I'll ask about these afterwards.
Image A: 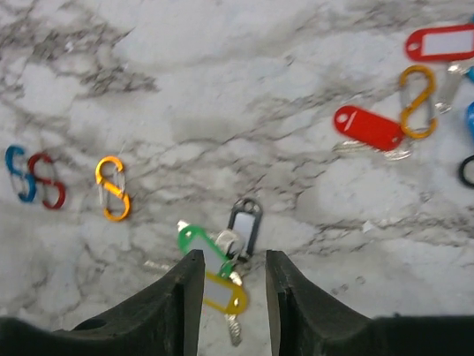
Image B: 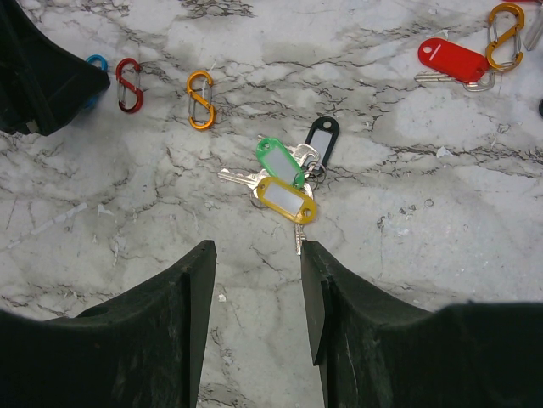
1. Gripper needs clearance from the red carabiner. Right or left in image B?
Right.
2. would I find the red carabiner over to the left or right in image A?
Left.
